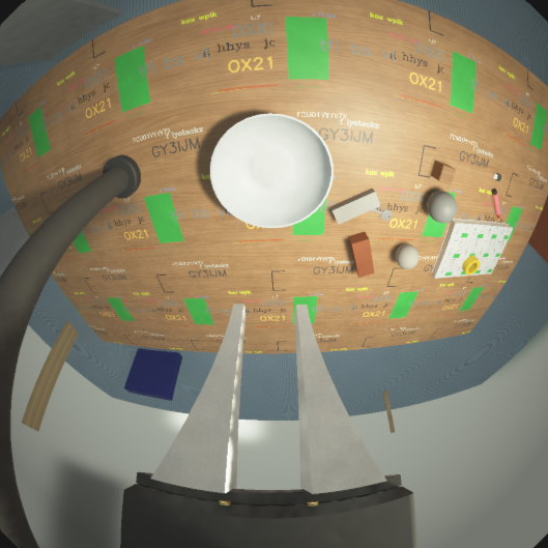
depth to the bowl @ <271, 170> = 14.9 in
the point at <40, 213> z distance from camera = 16.0 in
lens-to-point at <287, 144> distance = 13.6 in
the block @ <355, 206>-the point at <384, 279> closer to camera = The block @ <355, 206>
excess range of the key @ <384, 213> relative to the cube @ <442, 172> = 4.0 in
